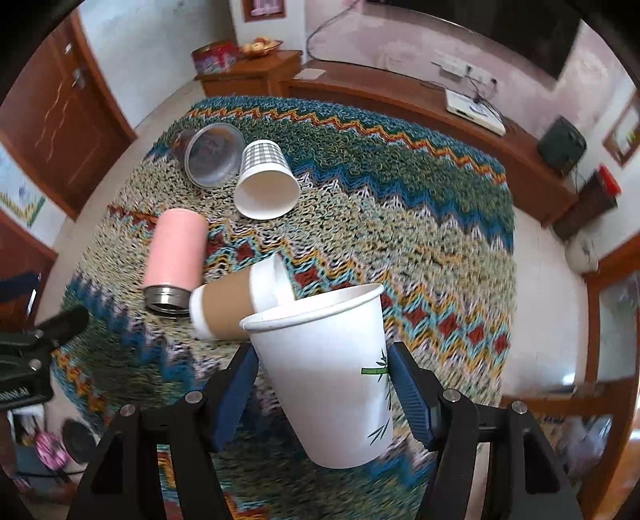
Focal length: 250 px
Say which is more distant from the camera: the surface at (413, 470) or the surface at (236, 378). The surface at (413, 470)
depth of the surface at (421, 453)
Round it. 19 centimetres
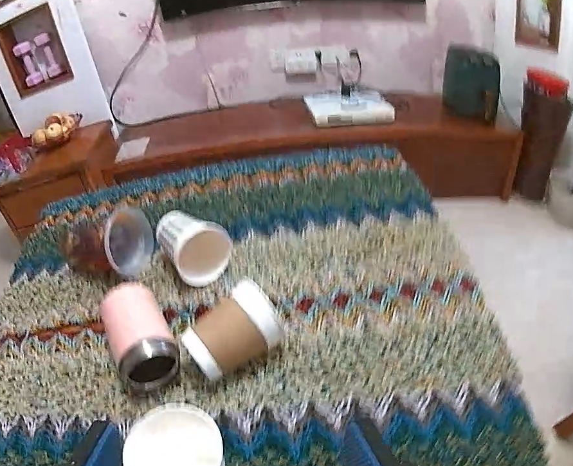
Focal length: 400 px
Say which is more distant from the camera: the surface at (106, 313) or the surface at (280, 271). The surface at (280, 271)
depth of the surface at (325, 410)
Round it. 32 centimetres
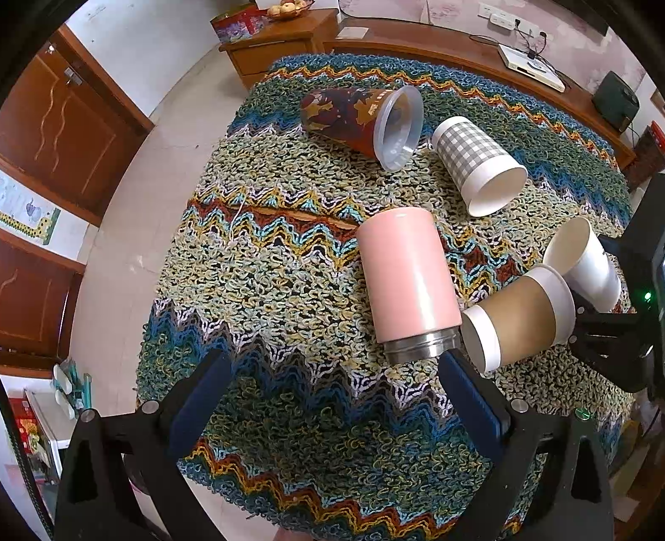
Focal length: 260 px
Say which is more distant from the camera: the surface at (450, 366) or the surface at (301, 87). The surface at (301, 87)
depth of the surface at (253, 110)
Round it. 31 centimetres
